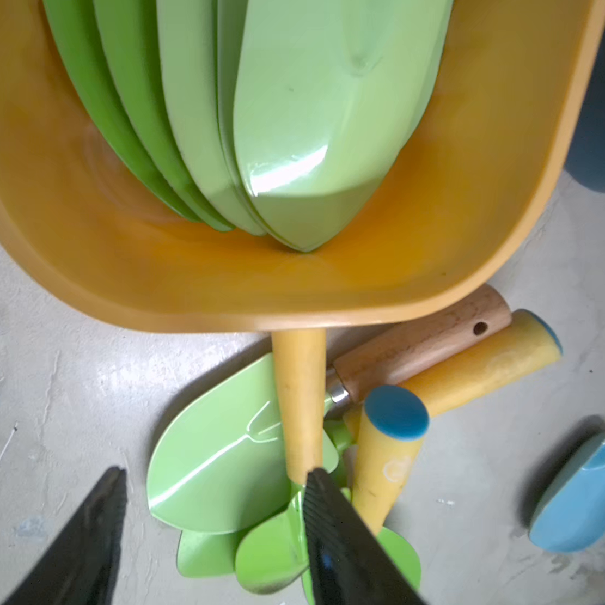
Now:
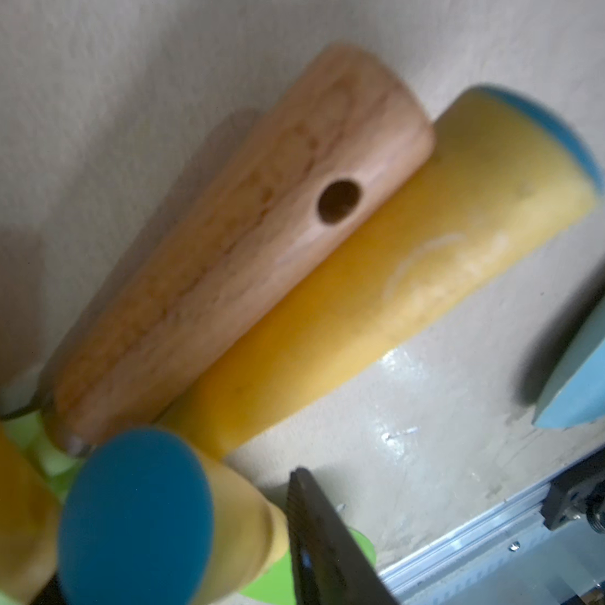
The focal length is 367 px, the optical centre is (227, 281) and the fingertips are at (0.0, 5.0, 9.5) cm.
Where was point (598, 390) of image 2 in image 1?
[573, 531]
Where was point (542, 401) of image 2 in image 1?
[532, 522]
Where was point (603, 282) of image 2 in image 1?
[574, 443]
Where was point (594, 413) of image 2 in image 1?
[570, 547]
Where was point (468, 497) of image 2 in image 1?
out of view
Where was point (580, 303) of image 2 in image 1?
[561, 452]
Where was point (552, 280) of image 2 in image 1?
[545, 425]
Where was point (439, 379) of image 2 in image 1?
[474, 468]
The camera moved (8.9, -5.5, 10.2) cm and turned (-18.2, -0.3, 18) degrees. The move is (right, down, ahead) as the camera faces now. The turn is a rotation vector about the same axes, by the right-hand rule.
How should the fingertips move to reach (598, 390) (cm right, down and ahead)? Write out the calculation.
Same point in image 1: (573, 531)
Lens distortion: small, but non-square pixels can throw off triangulation
Depth ≈ 16.8 cm
Right of the camera ≈ 17.1 cm
Down from the camera ≈ 4.7 cm
Offset = (right, down, depth) − fingertips = (17.1, 4.7, 16.8) − (0.0, 5.0, 9.5) = (17.1, -0.3, 7.3) cm
Is that point where the fingertips would close? no
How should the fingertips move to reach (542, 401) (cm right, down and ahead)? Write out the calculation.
Same point in image 1: (532, 522)
Lens distortion: small, but non-square pixels can throw off triangulation
Depth ≈ 16.4 cm
Right of the camera ≈ 14.2 cm
Down from the camera ≈ 5.0 cm
Offset = (right, down, depth) − fingertips = (14.2, 5.0, 16.4) − (0.0, 5.0, 9.5) = (14.2, 0.0, 6.9) cm
Is that point where the fingertips would close? no
